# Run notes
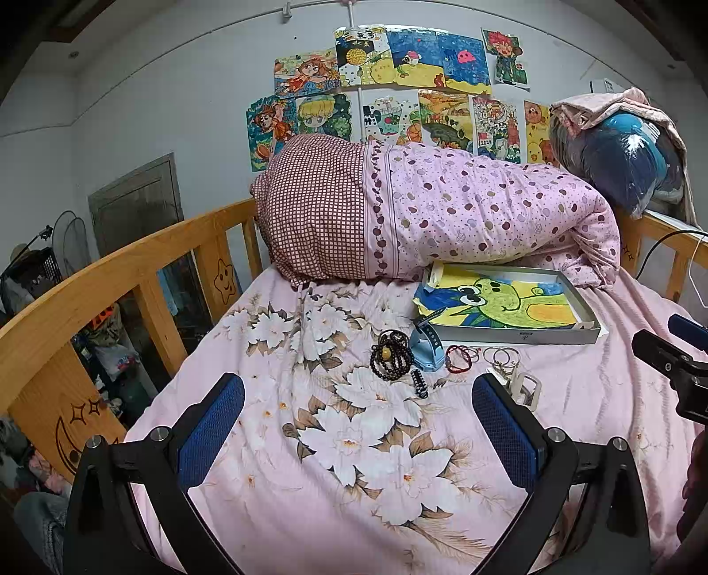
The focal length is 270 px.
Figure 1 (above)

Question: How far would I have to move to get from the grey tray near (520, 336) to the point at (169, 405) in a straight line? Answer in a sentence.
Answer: The vector from the grey tray near (520, 336) to the point at (169, 405) has a length of 53.6 centimetres.

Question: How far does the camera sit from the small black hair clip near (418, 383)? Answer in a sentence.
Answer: The small black hair clip near (418, 383) is at a depth of 35.0 centimetres.

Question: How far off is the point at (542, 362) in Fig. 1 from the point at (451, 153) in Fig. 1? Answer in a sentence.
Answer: The Euclidean distance from the point at (451, 153) in Fig. 1 to the point at (542, 362) in Fig. 1 measures 57.5 centimetres.

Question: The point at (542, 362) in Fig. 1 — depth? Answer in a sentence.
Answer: The point at (542, 362) in Fig. 1 is at a depth of 34.1 centimetres.

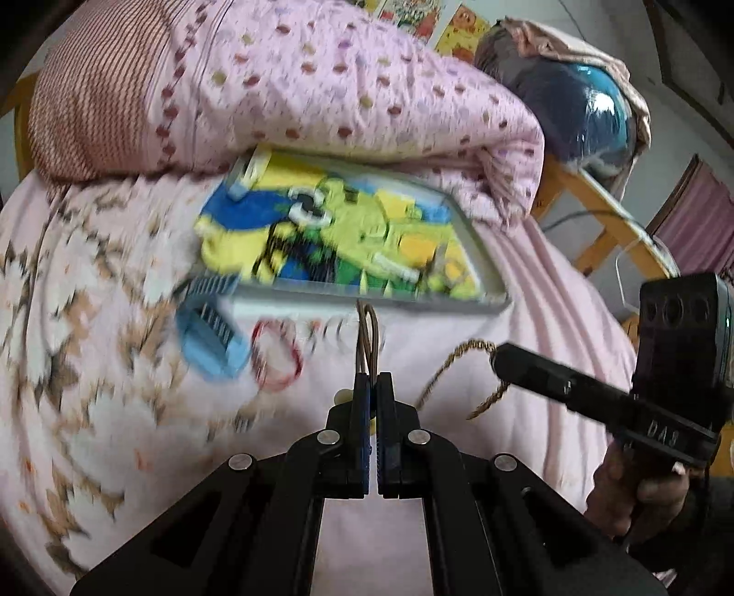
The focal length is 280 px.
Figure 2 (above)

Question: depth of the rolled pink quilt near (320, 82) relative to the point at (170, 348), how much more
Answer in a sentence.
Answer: The front-to-back separation from the point at (170, 348) back to the rolled pink quilt near (320, 82) is 7.5 centimetres.

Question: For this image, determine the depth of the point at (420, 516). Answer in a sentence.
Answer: Along the camera's viewing axis, the point at (420, 516) is 16.5 centimetres out.

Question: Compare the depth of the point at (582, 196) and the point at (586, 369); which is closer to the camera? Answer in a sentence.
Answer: In the comparison between the point at (582, 196) and the point at (586, 369), the closer to the camera is the point at (586, 369).

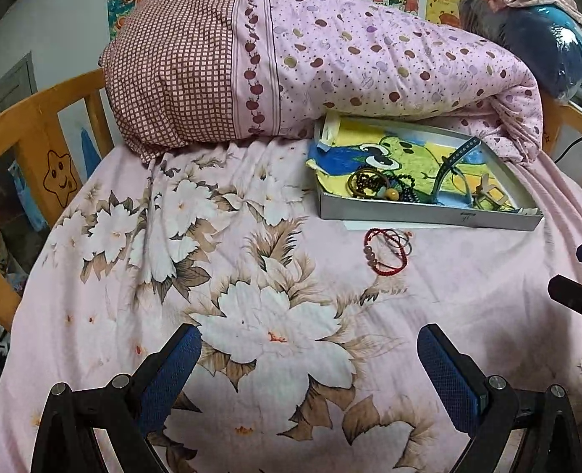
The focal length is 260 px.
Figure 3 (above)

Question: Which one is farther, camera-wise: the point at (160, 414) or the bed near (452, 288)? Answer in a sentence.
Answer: Seen from the camera, of the point at (160, 414) and the bed near (452, 288) the further one is the bed near (452, 288).

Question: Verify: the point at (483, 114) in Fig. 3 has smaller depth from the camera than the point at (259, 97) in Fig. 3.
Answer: no

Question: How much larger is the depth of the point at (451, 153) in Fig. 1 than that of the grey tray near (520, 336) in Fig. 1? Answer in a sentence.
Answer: Relative to the grey tray near (520, 336) in Fig. 1, the point at (451, 153) in Fig. 1 is further back by 25.0 centimetres.

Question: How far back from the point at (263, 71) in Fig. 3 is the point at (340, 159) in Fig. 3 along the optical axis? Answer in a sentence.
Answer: The point at (340, 159) in Fig. 3 is farther from the camera than the point at (263, 71) in Fig. 3 by 6.3 centimetres.

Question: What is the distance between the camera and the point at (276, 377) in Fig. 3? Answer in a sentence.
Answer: The estimated depth of the point at (276, 377) in Fig. 3 from the camera is 16.2 centimetres.

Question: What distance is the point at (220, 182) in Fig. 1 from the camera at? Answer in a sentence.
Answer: The range from the camera to the point at (220, 182) in Fig. 1 is 116.8 centimetres.

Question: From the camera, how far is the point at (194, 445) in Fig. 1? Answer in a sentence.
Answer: The scene depth at the point at (194, 445) in Fig. 1 is 6.5 centimetres.

